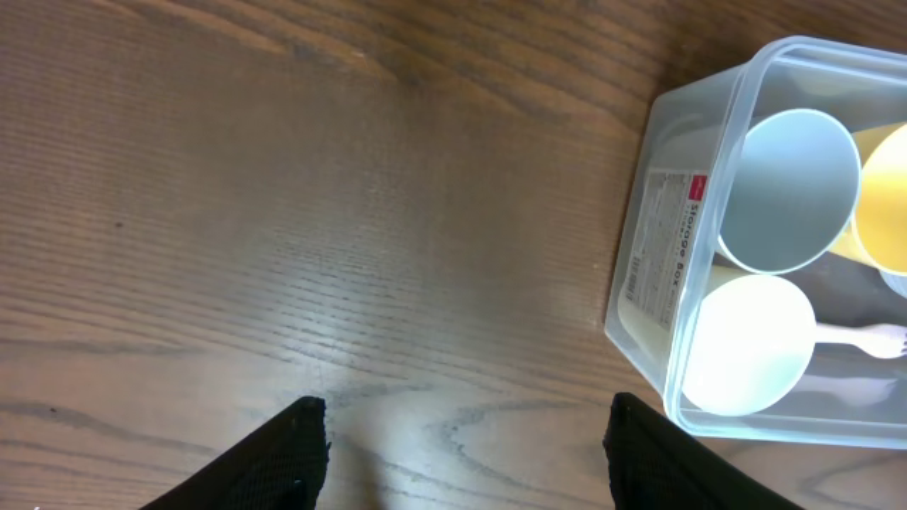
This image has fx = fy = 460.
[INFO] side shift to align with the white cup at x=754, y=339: 149 mm to the right
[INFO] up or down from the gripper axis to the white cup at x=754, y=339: down
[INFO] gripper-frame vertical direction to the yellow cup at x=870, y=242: down
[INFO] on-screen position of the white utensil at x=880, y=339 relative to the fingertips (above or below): above
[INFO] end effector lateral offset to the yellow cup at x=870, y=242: 207 mm to the right
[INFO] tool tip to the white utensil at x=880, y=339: 393 mm
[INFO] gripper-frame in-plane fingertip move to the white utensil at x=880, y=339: 310 mm to the right; 130 mm down
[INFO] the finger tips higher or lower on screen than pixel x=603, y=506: higher
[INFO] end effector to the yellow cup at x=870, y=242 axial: 137 mm
